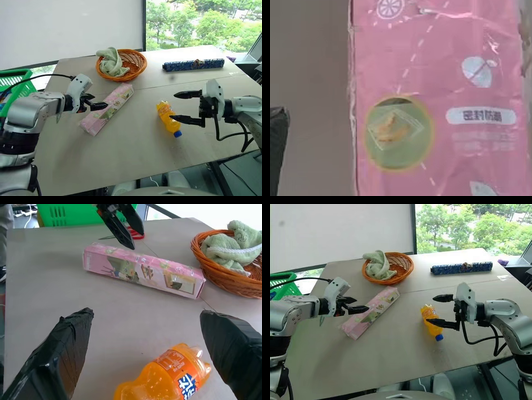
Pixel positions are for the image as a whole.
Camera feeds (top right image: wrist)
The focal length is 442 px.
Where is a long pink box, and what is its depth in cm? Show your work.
Location: (442, 113)
Opposite edges: (351, 109), (529, 94)
Span in pixels = sqrt((529 - 351)**2 + (109 - 94)**2) = 179 px
True span ~ 5.5 cm
Depth = focal length * true span / span in pixels = 442 * 5.5 / 179 = 13.6 cm
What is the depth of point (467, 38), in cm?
13.4
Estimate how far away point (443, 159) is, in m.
0.125
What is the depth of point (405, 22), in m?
0.140
